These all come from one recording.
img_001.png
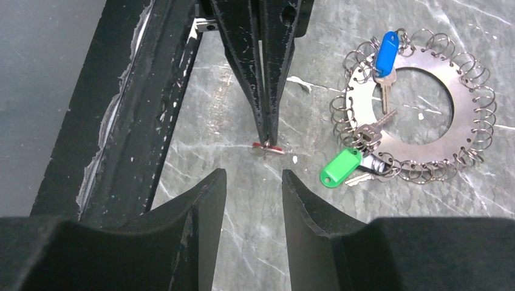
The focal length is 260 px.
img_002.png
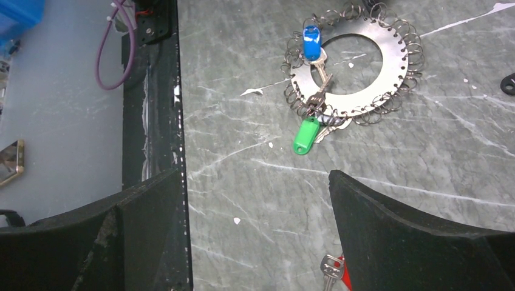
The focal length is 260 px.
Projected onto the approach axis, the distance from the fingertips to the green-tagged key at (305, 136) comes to 13.4 cm.
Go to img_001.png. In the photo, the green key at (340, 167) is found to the right of the gripper.
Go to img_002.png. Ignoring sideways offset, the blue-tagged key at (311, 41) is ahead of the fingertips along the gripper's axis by 22.8 cm.
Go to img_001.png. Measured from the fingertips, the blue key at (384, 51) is 21.4 cm away.
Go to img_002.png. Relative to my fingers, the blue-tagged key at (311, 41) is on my right.
